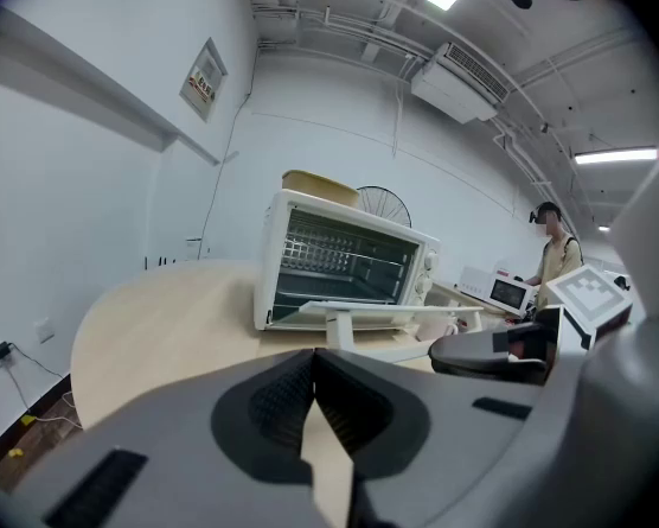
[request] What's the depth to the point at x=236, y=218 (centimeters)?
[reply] 158.6cm
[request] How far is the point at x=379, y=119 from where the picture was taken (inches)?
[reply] 66.3in
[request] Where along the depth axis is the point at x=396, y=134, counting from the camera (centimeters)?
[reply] 173.7cm
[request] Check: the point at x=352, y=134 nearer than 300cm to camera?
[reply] yes
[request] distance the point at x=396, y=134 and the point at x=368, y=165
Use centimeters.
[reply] 55.8cm
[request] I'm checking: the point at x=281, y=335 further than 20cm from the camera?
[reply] yes
